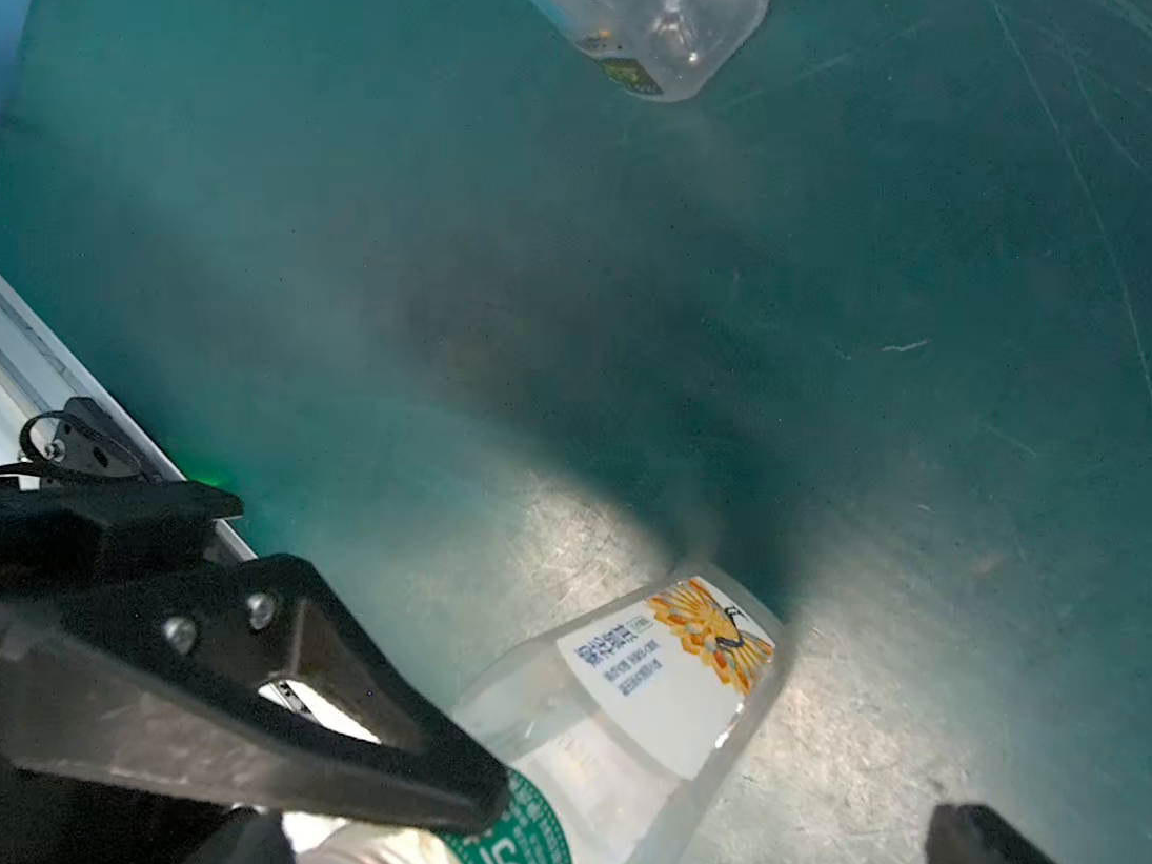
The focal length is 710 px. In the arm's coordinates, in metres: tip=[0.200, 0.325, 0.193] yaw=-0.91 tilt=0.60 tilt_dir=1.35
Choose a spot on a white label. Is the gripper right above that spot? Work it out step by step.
White label: pixel (652, 662)
Spot straight below the gripper: (801, 599)
Offset right in the image: about -0.025 m
Offset up in the image: about -0.002 m
Image right, in the arm's axes = (cos(yaw), sin(yaw)) = (cos(-0.91), sin(-0.91)) = (0.614, -0.790)
Image up, in the arm's axes = (-sin(yaw), cos(yaw)) = (0.790, 0.614)
Move = offset right * image right + offset up * image up = -0.025 * (0.614, -0.790) + (-0.002) * (0.790, 0.614) = (-0.017, 0.019) m
New position = tip + move = (0.200, 0.325) + (-0.017, 0.019) = (0.183, 0.344) m
Length of the move = sqrt((-0.017)^2 + 0.019^2) = 0.025 m
Lined up (within 0.02 m)? 0.025 >= 0.02, so no
